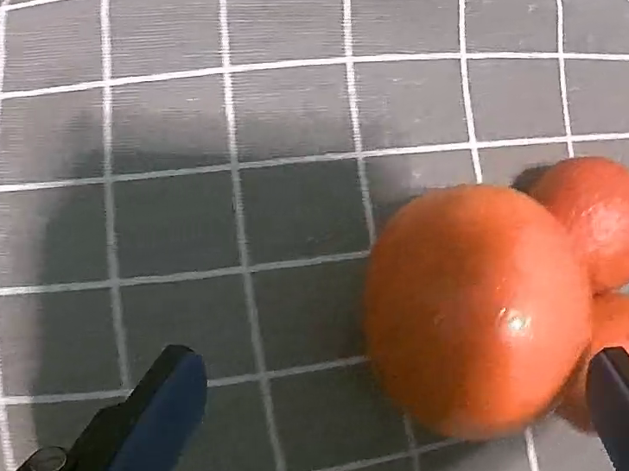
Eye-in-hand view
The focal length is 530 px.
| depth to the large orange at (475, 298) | 10.9 cm |
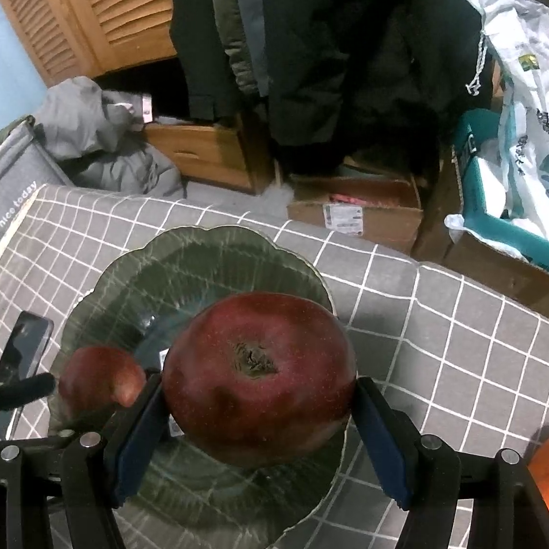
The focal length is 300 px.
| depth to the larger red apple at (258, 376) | 8.4 cm |
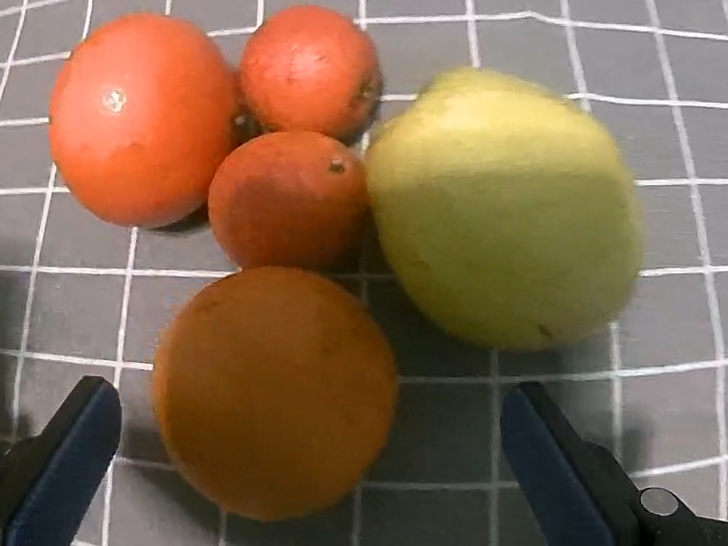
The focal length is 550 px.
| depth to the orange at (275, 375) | 11.0 cm |
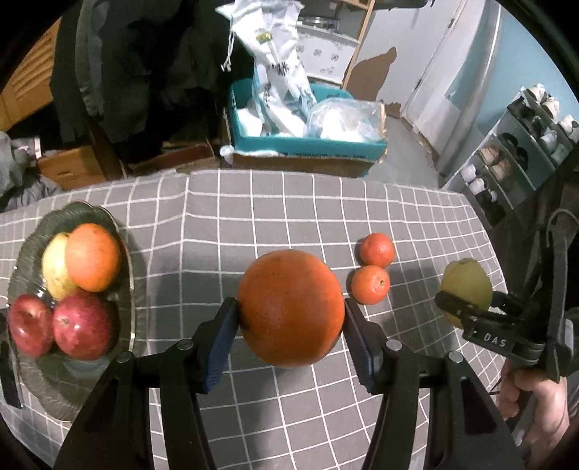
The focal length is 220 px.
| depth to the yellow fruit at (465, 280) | 16.9 cm |
